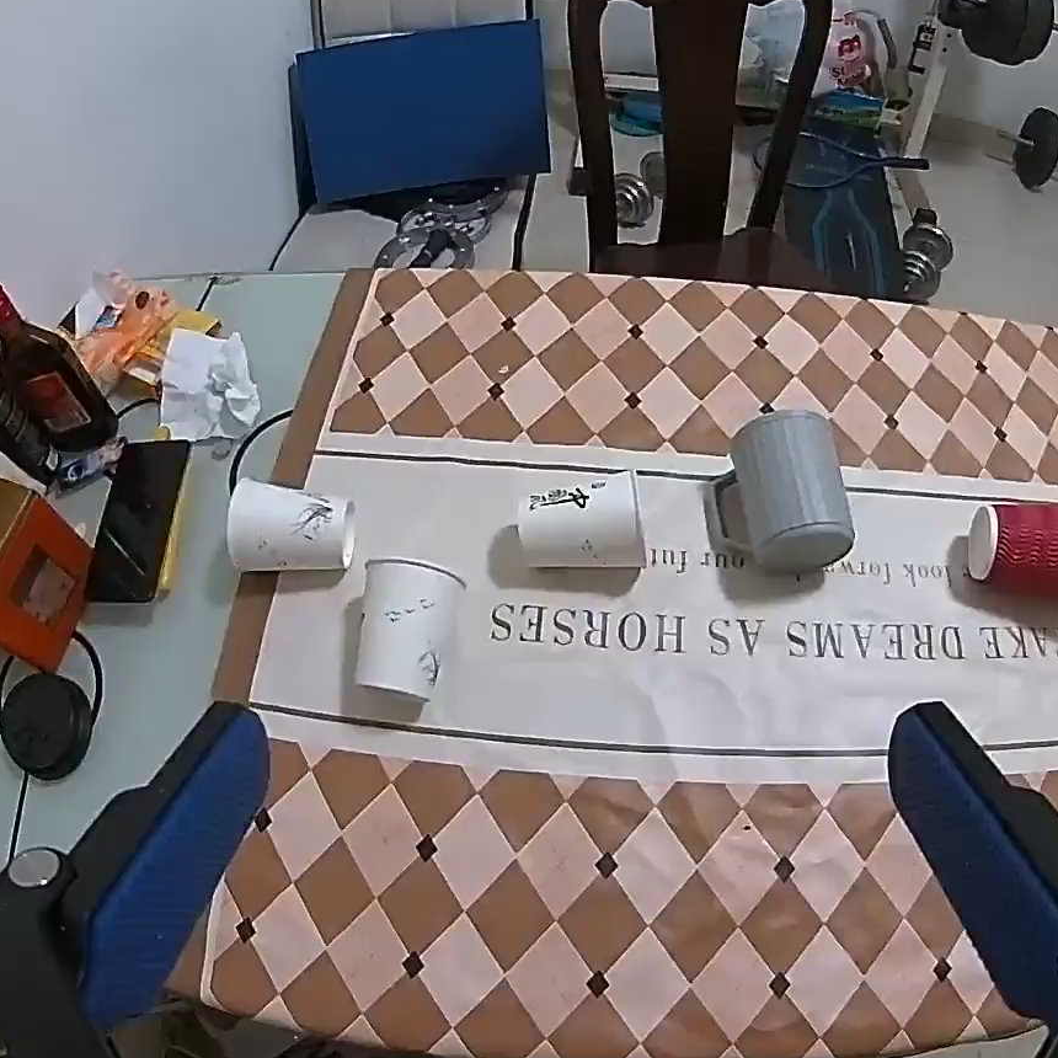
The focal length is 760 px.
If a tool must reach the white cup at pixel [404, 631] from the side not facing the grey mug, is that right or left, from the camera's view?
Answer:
left
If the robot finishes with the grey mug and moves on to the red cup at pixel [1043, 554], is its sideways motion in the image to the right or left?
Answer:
right
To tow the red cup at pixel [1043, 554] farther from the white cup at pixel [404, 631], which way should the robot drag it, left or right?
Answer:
right
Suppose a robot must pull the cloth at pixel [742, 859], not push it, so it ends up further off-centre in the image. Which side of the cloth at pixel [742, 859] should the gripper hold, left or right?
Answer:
right
